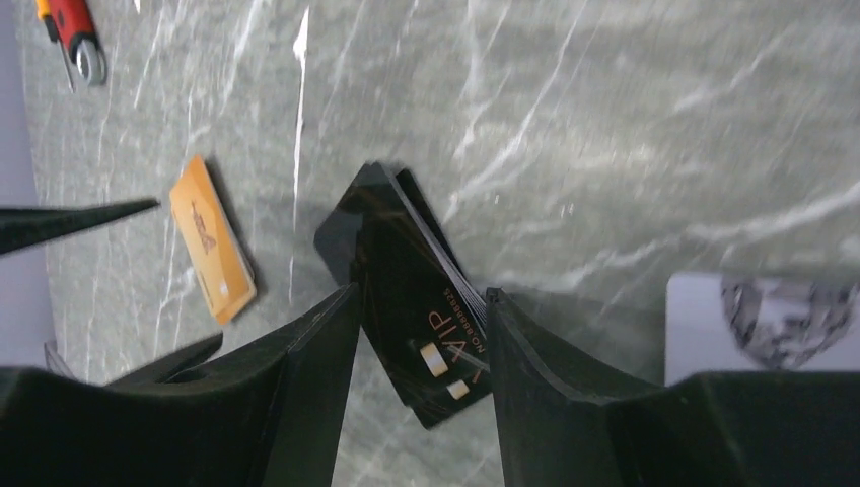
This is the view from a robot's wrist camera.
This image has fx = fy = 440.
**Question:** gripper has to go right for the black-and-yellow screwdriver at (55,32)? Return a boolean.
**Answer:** false

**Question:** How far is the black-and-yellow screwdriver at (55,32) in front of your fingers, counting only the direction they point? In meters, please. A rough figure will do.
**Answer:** That'd be 0.28 m.

